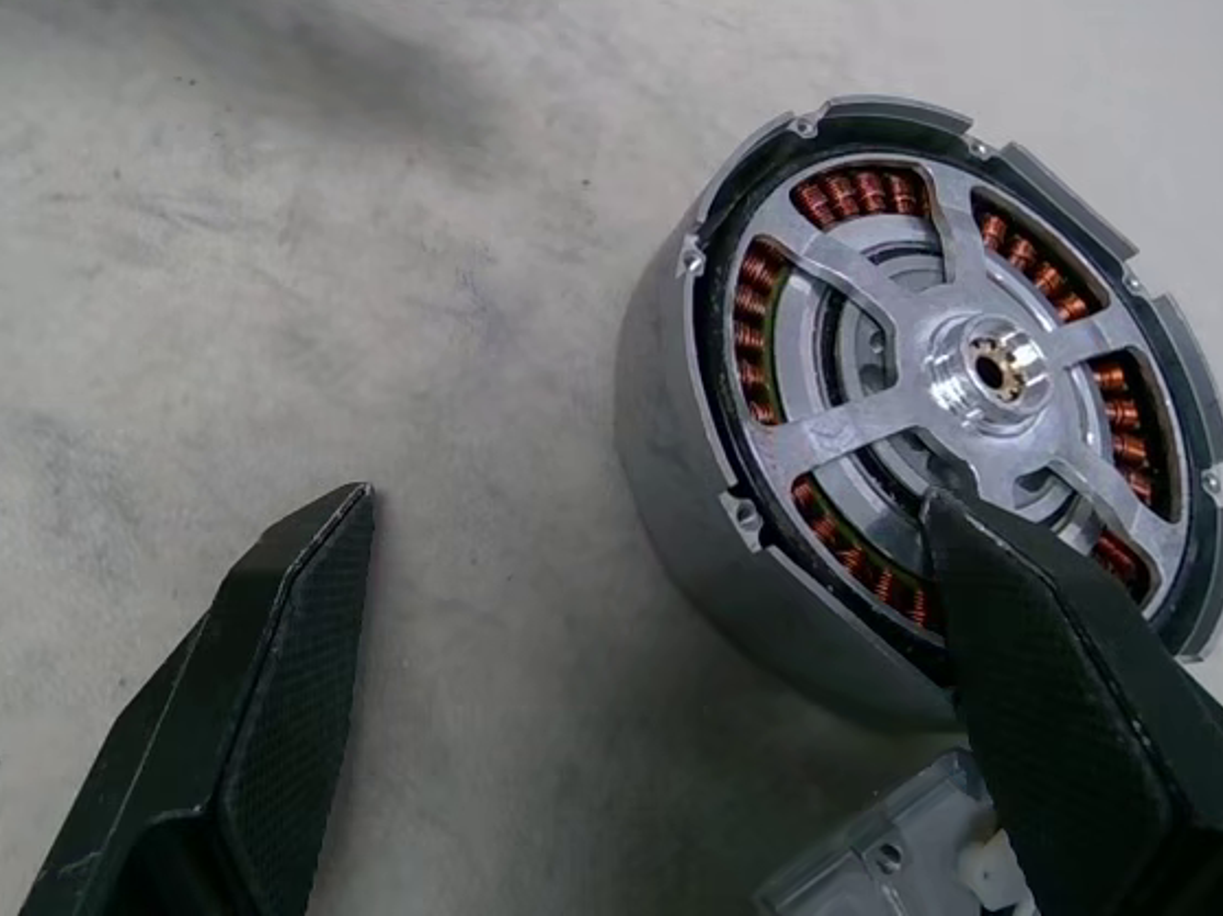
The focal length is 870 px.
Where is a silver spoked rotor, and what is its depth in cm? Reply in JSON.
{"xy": [855, 310], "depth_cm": 11.1}
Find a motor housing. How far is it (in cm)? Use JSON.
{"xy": [654, 452], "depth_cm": 10.9}
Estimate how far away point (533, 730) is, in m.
0.104
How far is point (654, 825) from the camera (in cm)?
10.3
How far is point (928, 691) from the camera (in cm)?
9.5
